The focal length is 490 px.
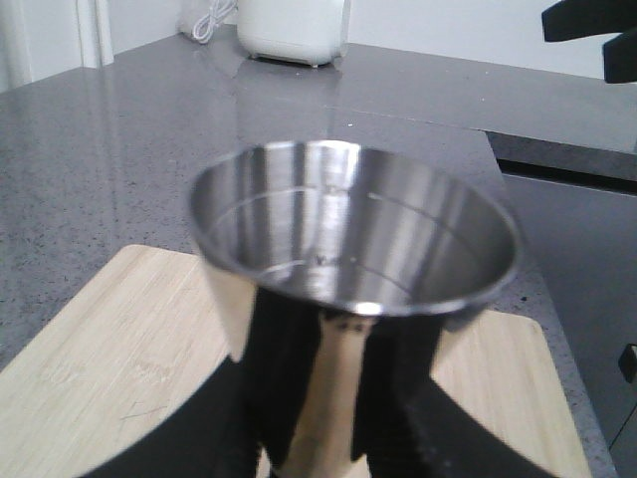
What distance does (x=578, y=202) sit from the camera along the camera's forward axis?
0.74 meters

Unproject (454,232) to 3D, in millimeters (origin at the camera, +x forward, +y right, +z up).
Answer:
(96, 26, -3)

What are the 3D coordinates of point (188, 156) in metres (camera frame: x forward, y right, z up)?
(0.524, -0.139, 0.066)

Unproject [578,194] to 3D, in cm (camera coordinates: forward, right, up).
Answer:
(73.7, 38.7, 3.6)

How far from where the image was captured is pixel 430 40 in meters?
1.19

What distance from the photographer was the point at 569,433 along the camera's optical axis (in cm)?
23.7

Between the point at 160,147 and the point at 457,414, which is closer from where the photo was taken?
the point at 457,414

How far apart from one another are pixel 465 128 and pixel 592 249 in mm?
284

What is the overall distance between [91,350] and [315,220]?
195mm

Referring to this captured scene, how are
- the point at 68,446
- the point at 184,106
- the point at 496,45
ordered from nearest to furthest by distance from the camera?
the point at 68,446 < the point at 184,106 < the point at 496,45

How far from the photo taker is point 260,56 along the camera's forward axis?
95.4 centimetres

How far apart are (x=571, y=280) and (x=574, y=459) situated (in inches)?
25.52

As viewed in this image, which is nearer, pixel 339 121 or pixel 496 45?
pixel 339 121

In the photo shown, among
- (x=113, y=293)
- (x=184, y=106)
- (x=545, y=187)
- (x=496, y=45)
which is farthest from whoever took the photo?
(x=496, y=45)

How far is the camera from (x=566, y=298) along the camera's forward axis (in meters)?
0.82

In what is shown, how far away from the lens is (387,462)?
0.268 ft

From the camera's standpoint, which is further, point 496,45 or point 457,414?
point 496,45

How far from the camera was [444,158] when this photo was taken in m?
0.60

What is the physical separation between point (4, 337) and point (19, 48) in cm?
52.3

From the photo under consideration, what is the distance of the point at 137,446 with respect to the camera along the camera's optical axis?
0.207 ft

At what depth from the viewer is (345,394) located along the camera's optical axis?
0.07m

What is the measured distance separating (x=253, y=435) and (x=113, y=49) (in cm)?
90.6

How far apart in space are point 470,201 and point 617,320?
34.74 inches
